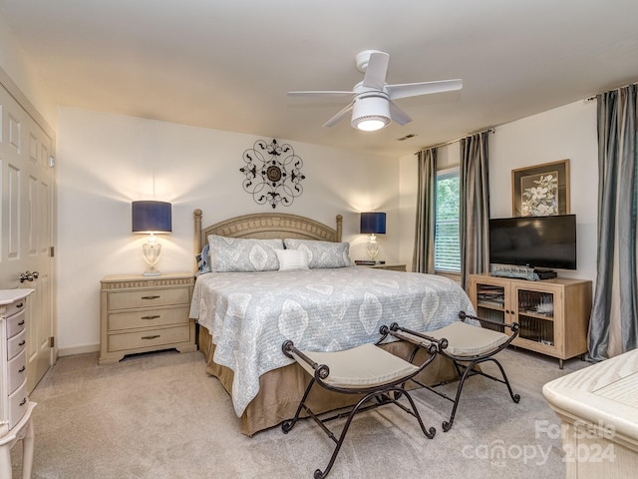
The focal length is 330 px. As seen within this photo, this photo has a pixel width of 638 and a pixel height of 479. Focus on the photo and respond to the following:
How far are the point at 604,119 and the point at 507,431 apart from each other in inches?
118

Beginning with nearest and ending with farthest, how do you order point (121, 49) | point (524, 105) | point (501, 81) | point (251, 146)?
point (121, 49) → point (501, 81) → point (524, 105) → point (251, 146)

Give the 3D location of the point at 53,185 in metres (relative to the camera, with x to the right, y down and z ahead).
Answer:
(-2.67, -0.55, 3.32)

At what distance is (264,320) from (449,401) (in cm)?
155

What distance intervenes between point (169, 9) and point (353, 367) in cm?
245

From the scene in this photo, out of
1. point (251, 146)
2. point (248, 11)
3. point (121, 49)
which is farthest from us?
point (251, 146)

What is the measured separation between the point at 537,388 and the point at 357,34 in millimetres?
3013

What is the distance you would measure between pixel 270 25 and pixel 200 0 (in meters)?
0.44

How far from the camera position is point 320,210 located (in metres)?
4.99

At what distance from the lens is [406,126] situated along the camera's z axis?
4.11 m

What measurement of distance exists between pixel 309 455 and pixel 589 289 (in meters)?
3.25

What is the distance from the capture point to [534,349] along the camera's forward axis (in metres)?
3.32

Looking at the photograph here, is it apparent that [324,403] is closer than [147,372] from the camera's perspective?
Yes

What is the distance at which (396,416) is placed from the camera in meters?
2.23

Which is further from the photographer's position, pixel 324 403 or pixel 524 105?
pixel 524 105

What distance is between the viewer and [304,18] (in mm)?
2113

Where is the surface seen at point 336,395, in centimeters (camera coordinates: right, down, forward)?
(12, 107, 227)

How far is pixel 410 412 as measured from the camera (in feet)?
6.80

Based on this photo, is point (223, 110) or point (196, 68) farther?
point (223, 110)

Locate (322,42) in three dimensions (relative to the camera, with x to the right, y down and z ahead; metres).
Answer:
(0.02, -1.41, 2.36)

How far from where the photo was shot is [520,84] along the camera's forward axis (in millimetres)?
3020

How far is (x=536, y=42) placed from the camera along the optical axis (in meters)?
2.37

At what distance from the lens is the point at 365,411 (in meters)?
2.28
